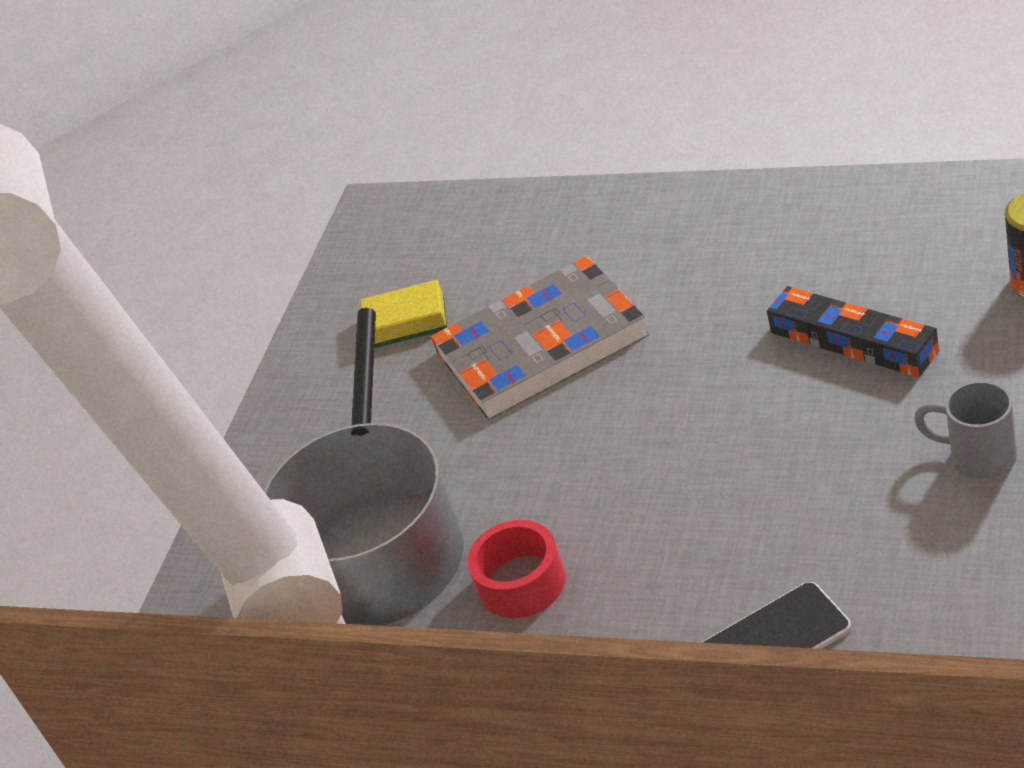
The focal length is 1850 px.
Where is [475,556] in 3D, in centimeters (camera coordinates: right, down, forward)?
(-3.9, 18.3, 195.7)

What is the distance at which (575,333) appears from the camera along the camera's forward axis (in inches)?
86.80

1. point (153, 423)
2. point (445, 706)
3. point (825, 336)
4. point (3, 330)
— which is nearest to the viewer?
point (153, 423)

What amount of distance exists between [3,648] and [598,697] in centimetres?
61.2

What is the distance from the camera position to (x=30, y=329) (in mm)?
1504

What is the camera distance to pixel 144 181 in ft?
13.921

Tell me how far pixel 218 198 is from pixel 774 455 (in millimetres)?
2349

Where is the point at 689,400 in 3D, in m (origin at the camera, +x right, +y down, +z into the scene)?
(0.204, 0.019, 2.118)

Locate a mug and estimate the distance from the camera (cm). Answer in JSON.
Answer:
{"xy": [976, 428], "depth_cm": 187.7}

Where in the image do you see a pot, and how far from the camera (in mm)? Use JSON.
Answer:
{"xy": [374, 504], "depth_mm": 2115}

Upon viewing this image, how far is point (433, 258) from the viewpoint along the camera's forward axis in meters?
2.428

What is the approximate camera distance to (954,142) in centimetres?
363.1

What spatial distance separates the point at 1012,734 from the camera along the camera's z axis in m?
1.515

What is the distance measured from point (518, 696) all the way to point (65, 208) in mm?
2866

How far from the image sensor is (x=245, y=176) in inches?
163.63

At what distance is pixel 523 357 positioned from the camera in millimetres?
2196

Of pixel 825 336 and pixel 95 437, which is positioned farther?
pixel 95 437

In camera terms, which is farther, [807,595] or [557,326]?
[557,326]

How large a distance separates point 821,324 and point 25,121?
281.9 centimetres
